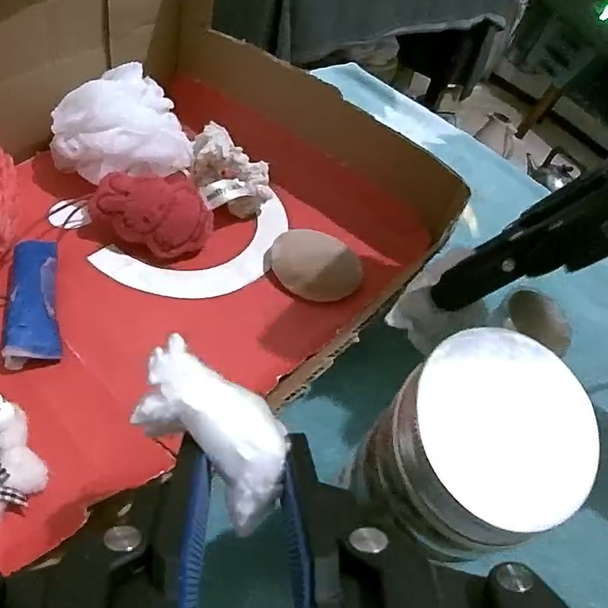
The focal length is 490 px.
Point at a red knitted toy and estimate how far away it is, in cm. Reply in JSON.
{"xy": [156, 216], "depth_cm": 25.8}
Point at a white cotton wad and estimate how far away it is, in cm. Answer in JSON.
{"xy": [223, 426], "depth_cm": 10.7}
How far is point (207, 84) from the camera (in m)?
0.351
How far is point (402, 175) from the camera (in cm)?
27.7
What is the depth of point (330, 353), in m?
0.205
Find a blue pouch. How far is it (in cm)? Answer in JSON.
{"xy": [33, 303], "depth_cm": 22.6}
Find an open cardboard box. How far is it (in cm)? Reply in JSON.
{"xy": [100, 6], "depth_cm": 27.1}
